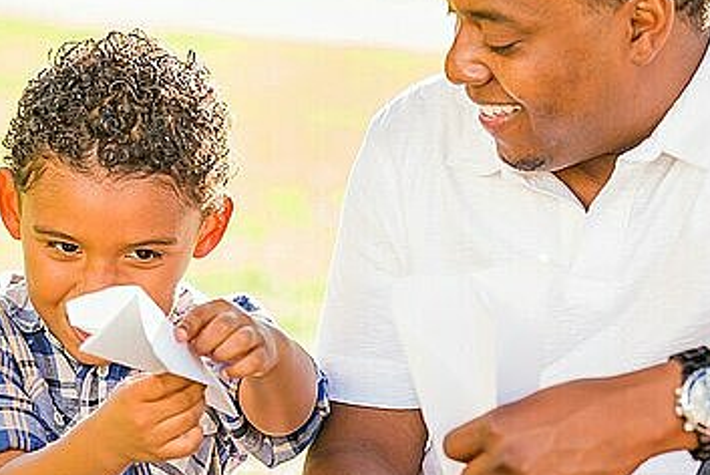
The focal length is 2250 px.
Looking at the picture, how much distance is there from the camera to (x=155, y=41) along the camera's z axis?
11.3 ft

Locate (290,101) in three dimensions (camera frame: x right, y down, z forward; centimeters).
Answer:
(-36, -76, 1256)

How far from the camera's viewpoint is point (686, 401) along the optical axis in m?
2.75

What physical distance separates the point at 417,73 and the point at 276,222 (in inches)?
159

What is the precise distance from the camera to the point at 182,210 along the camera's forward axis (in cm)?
324

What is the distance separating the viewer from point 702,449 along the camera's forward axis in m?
2.78

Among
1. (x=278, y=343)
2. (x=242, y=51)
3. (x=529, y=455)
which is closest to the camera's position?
(x=529, y=455)

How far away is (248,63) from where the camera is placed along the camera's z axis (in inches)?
538

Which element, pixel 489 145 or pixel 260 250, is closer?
pixel 489 145

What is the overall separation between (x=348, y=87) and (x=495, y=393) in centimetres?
1017

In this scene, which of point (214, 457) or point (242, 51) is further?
point (242, 51)

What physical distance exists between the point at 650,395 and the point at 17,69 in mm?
10857

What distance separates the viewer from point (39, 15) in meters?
15.1

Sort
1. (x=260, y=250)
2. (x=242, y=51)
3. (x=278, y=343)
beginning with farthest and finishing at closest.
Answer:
(x=242, y=51), (x=260, y=250), (x=278, y=343)

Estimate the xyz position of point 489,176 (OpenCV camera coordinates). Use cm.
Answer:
(20, -9, 339)

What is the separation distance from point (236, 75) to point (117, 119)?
9983 millimetres

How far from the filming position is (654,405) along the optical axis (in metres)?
2.75

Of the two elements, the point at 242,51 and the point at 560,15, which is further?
the point at 242,51

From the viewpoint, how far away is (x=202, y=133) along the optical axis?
3.30 metres

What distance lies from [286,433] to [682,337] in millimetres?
599

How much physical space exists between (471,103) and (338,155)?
7472 millimetres

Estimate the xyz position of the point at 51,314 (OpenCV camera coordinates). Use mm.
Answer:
(-441, 112, 3252)

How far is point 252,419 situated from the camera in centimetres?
329
